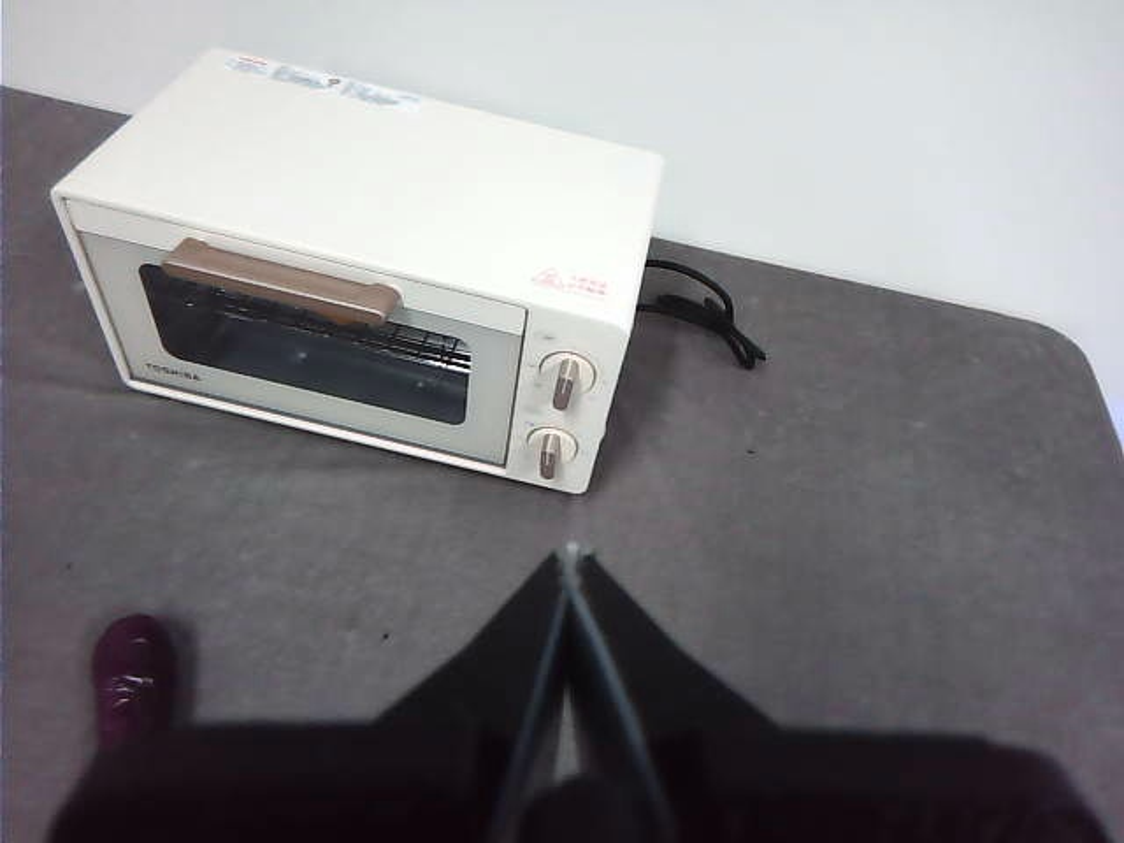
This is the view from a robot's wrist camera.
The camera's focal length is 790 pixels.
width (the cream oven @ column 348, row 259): 35.4 cm
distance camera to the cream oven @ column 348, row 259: 47.9 cm
